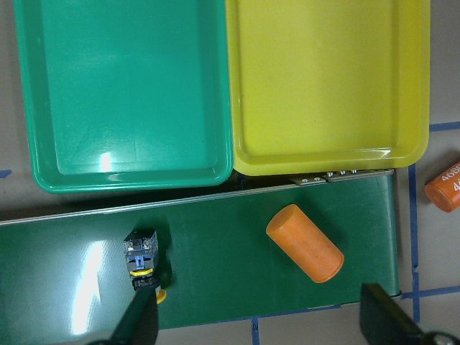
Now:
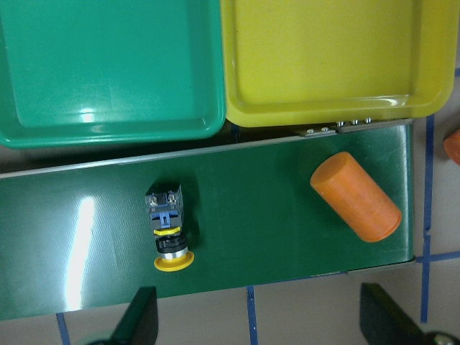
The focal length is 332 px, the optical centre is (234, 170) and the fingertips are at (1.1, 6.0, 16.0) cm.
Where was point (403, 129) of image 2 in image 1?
[385, 178]
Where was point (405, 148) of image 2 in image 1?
[387, 194]
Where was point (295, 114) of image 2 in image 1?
[292, 165]
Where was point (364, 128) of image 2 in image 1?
[350, 178]
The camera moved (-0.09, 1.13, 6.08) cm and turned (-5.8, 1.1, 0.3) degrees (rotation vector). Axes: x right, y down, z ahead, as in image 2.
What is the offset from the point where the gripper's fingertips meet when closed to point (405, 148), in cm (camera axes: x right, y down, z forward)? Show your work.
Same point in image 1: (387, 194)
Lens distortion: small
Without the rotation = (387, 194) rotated by (5.8, -1.1, -0.3) degrees = (379, 160)
Shift in x = 379 - 405 = -26 px
Pixels from centre = 379 - 234 = 145 px
Depth = (focal length * move right - pixels from centre * move ahead) / shift = (332 * (-0.09) - 145 * 6.08) / (-26) = (-29.88 - 881.6) / (-26) = -911.48 / (-26) = 35.1 cm
Right of the camera = (x - centre x) * depth / focal length = (405 - 234) * 35.1 / 332 = 18.1 cm
Down from the camera = (y - centre y) * depth / focal length = (148 - 170) * 35.1 / 332 = -2.3 cm
Offset = (right, down, depth) - fingertips = (18.1, -2.3, 35.1) - (1.1, 6.0, 16.0) = (17.0, -8.3, 19.1) cm
Is that point where the fingertips would close? no
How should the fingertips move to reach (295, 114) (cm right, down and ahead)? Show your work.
Same point in image 1: (292, 165)
Lens distortion: small
Without the rotation = (292, 165) rotated by (5.8, -1.1, -0.3) degrees = (286, 131)
Shift in y = 131 - 114 = 17 px
Pixels from centre = 131 - 170 = -39 px
Depth = (focal length * move down - pixels from centre * move ahead) / shift = (332 * 1.13 - (-39) * 6.08) / 17 = (375.16 - (-237.12)) / 17 = 612.28 / 17 = 36.0 cm
Right of the camera = (x - centre x) * depth / focal length = (295 - 234) * 36.0 / 332 = 6.6 cm
Down from the camera = (y - centre y) * depth / focal length = (114 - 170) * 36.0 / 332 = -6.1 cm
Offset = (right, down, depth) - fingertips = (6.6, -6.1, 36.0) - (1.1, 6.0, 16.0) = (5.5, -12.1, 20.0) cm
Is that point where the fingertips would close? no
